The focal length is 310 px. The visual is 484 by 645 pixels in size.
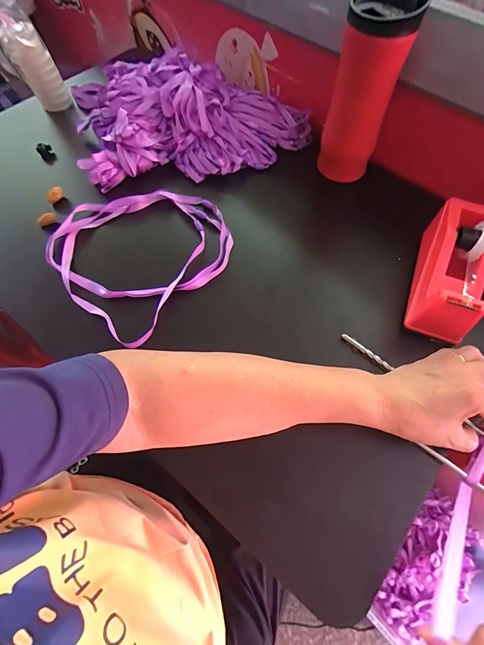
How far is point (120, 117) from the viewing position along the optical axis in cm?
43.2

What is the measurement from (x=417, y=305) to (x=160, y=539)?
0.407 m

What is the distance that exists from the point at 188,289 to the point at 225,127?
277 mm

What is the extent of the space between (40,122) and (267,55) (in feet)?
1.324

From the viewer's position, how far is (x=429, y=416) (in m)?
0.258

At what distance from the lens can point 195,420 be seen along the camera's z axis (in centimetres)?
26.3

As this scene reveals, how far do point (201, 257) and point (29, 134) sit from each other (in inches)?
17.70

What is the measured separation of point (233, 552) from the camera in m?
0.450

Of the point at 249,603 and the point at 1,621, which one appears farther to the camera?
the point at 249,603

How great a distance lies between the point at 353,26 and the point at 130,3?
2.051 feet

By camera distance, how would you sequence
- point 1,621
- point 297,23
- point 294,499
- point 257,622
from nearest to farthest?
point 1,621, point 294,499, point 257,622, point 297,23

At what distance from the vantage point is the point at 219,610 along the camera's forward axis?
0.391m

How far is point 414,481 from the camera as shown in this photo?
29.0 cm

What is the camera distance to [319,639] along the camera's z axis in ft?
2.618

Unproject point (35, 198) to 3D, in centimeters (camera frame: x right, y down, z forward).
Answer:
(-49.3, -29.7, 79.2)

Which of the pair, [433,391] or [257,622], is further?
[257,622]

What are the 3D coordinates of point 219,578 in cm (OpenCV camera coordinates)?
(-2.8, 35.4, 42.8)

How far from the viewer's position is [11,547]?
195 mm

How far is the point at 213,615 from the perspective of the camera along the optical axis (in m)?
0.368

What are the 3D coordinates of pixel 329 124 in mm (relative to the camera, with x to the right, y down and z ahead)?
(119, -263, 418)

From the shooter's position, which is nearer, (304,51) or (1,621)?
(1,621)

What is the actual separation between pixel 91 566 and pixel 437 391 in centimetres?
31.0

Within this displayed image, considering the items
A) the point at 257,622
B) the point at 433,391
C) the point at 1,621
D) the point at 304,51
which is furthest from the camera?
the point at 304,51
